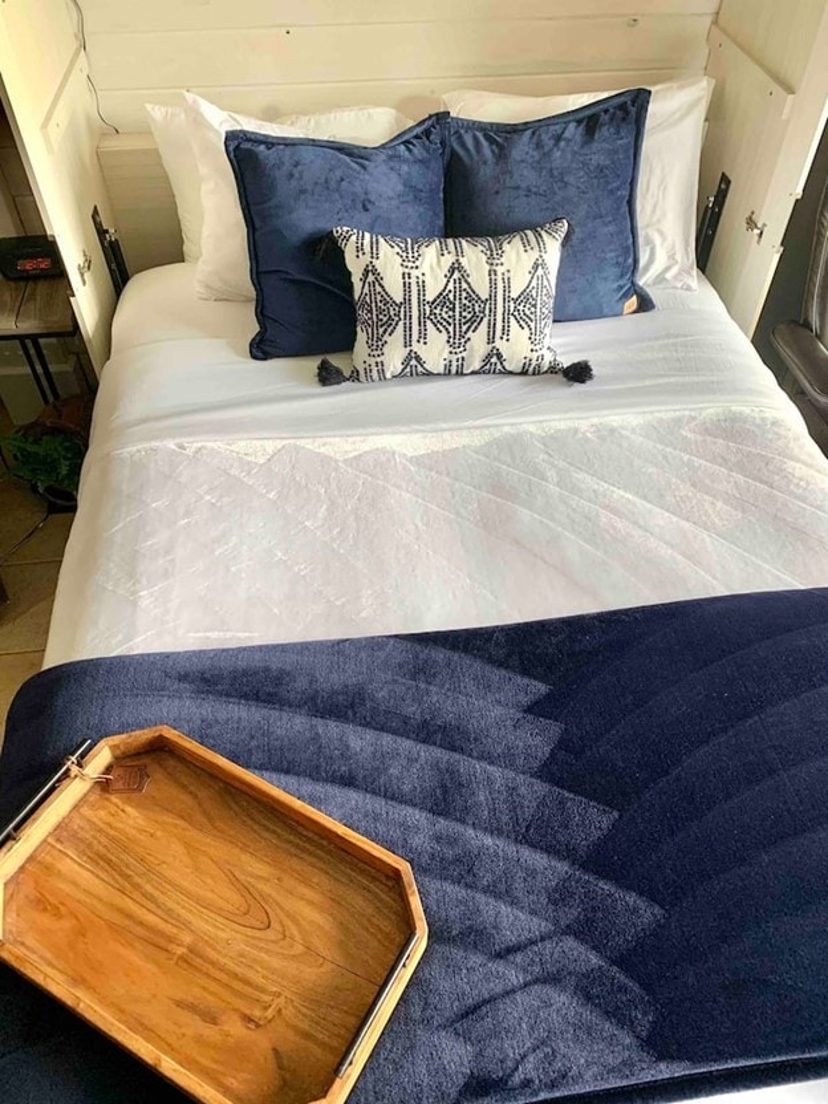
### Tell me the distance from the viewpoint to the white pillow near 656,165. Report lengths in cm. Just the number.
286.7

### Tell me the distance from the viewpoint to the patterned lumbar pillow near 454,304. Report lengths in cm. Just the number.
255.8

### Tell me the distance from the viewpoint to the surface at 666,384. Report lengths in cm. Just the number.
262.0

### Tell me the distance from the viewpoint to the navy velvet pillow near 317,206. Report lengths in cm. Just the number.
259.5

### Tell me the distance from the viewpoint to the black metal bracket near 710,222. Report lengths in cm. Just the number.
314.1

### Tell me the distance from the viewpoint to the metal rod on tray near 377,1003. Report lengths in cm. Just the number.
169.4

